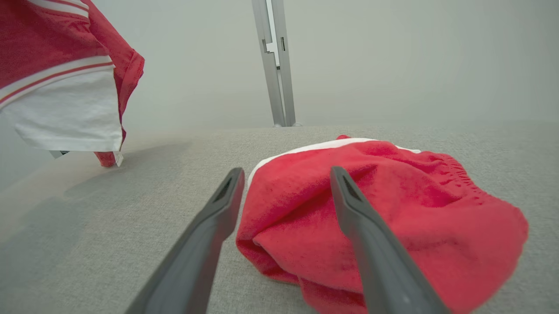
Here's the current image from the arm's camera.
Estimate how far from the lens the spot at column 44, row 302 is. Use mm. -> 179 mm
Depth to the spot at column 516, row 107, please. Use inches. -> 21.9 in
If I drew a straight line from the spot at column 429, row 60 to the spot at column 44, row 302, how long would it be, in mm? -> 801 mm
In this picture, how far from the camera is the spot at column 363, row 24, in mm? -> 534 mm
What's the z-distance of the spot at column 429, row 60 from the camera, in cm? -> 54.4 cm
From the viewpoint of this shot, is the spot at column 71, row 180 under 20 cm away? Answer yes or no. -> No
